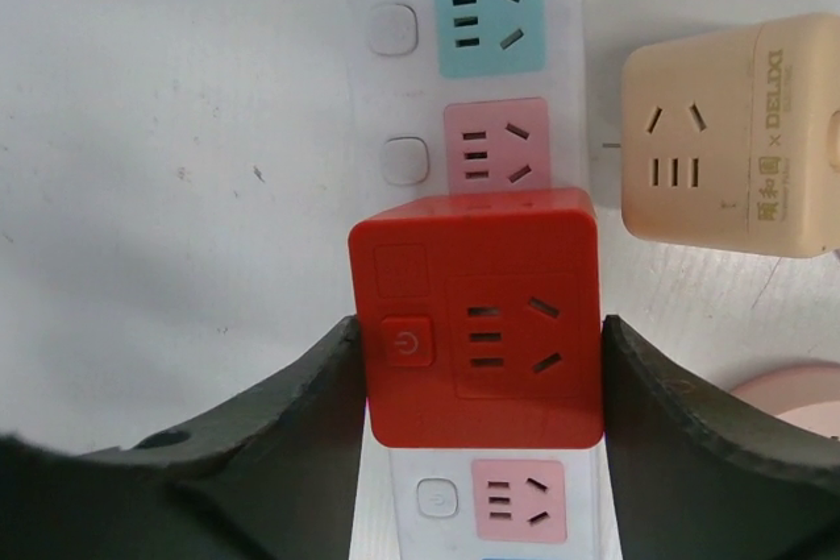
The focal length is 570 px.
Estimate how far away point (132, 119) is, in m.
0.233
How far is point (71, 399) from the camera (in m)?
0.266
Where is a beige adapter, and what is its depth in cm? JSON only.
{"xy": [765, 106], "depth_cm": 13.1}
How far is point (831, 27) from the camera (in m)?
0.124
